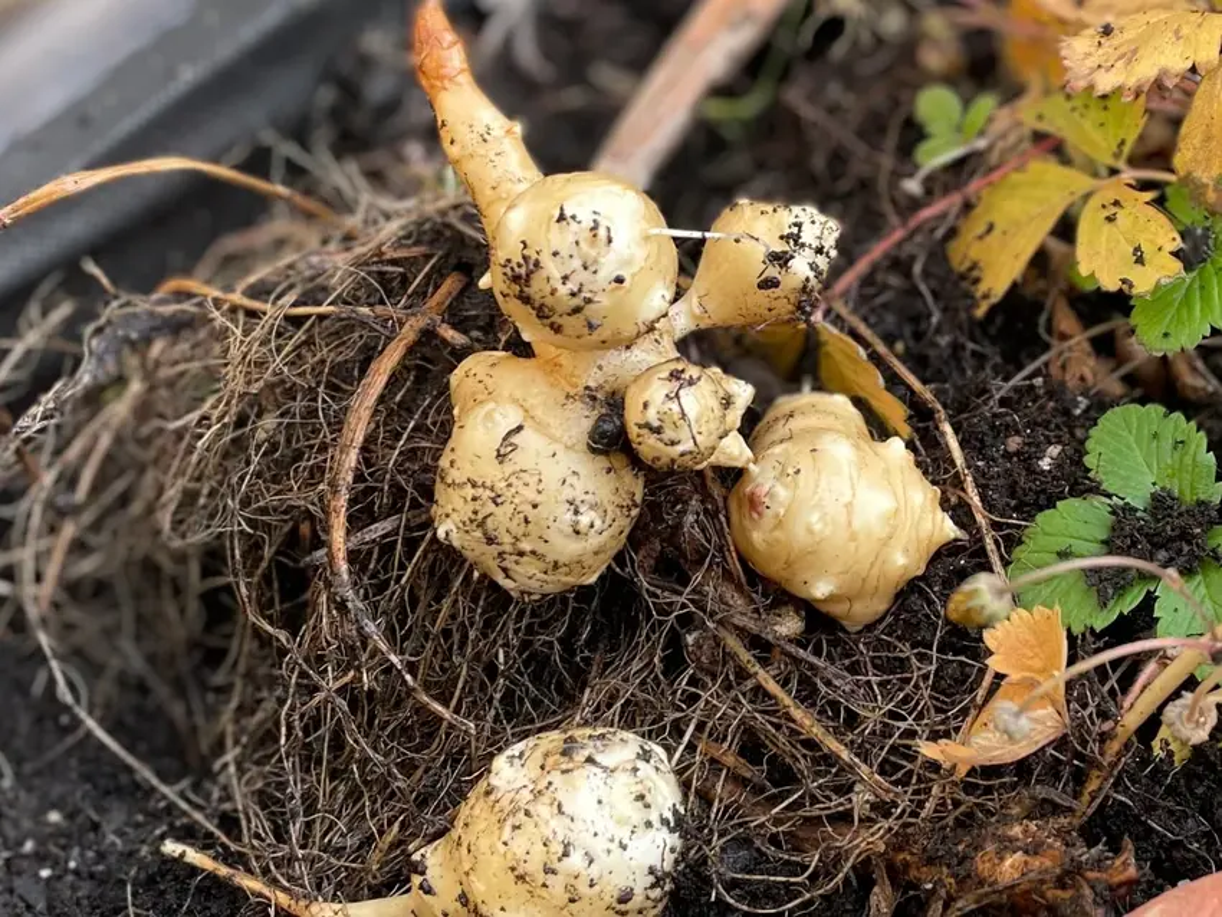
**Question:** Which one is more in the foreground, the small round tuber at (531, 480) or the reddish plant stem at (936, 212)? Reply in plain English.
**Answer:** Out of the small round tuber at (531, 480) and the reddish plant stem at (936, 212), closest to the camera is the small round tuber.

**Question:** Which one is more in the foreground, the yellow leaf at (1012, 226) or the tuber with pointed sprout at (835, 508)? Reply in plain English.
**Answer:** Out of the yellow leaf at (1012, 226) and the tuber with pointed sprout at (835, 508), closest to the camera is the tuber with pointed sprout.

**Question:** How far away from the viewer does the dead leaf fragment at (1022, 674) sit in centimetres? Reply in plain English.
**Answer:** The dead leaf fragment at (1022, 674) appears at a camera distance of 35.5 cm.

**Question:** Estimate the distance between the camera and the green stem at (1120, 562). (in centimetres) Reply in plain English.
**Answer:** Measured from the camera, the green stem at (1120, 562) is 35.8 cm away.

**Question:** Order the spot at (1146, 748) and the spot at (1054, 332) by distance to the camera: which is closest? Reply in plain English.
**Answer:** Between the spot at (1146, 748) and the spot at (1054, 332), the one that comes first in depth is the spot at (1146, 748).

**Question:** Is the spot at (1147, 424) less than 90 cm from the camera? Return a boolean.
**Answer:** true

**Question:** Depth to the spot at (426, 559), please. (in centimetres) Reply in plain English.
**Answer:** The picture puts the spot at (426, 559) at a depth of 39.3 cm.

